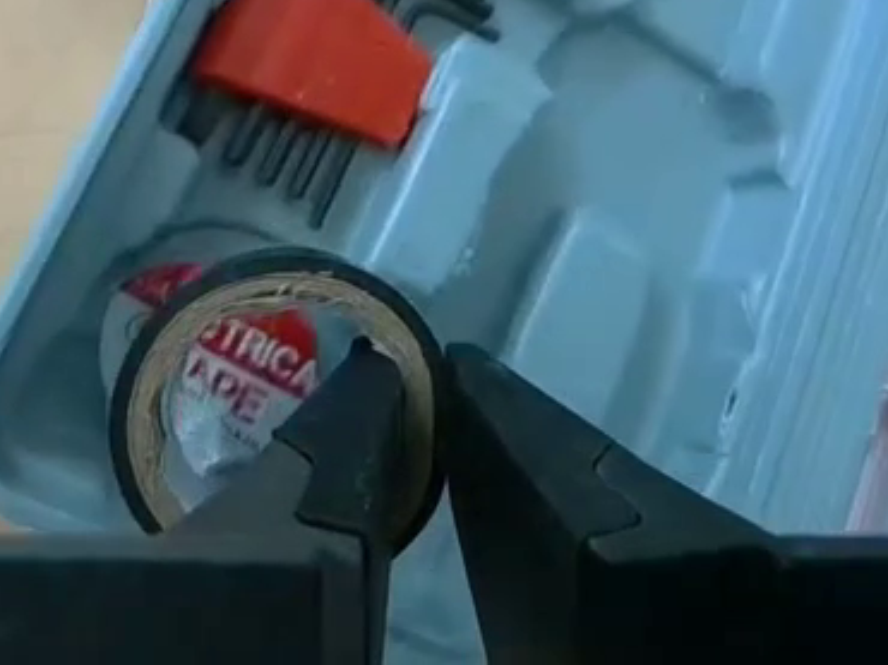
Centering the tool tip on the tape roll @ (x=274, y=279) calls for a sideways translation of 1.9 cm left.
